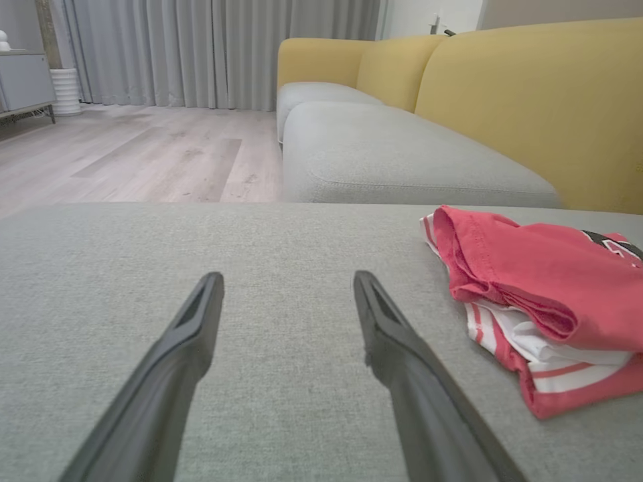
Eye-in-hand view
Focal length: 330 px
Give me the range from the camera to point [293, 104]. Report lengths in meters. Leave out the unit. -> 1.696
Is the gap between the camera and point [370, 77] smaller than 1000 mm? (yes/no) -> no
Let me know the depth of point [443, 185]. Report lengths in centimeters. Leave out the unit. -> 66.3
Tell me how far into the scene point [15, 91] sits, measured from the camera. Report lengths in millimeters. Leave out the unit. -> 1871
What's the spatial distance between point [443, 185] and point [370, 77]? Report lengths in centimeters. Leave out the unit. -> 191.0
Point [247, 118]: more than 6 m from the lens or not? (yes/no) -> no
